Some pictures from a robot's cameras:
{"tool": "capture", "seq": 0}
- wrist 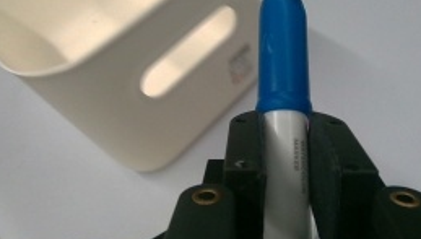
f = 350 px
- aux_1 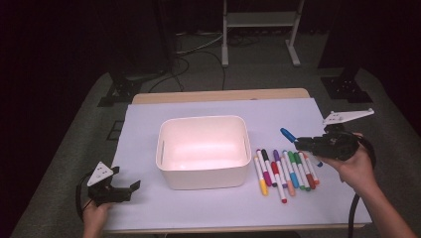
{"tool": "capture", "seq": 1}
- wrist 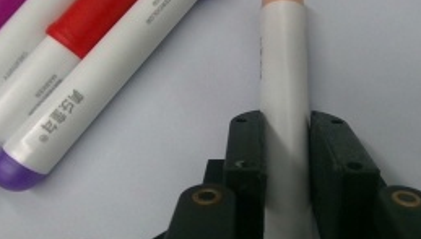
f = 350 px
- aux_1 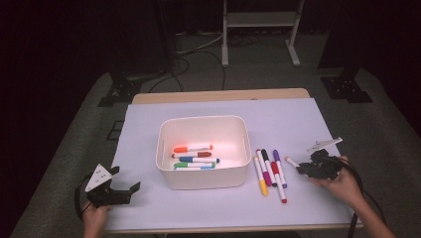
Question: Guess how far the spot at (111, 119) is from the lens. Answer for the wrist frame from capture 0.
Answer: I'd say 9.0 inches.

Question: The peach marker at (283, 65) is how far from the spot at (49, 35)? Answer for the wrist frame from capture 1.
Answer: Somewhere around 3.1 inches.

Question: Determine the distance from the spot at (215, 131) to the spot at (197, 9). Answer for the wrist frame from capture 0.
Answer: Just about 5.0 inches.

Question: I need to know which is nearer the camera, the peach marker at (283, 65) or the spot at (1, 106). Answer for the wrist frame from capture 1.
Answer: The peach marker at (283, 65) is closer to the camera.

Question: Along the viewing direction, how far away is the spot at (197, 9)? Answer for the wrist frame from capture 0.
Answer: Its depth is about 8.6 inches.

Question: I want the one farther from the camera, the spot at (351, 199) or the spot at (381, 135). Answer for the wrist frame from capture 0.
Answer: I'd go with the spot at (381, 135).

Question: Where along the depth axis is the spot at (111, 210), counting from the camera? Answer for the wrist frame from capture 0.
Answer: 11.8 inches or so.

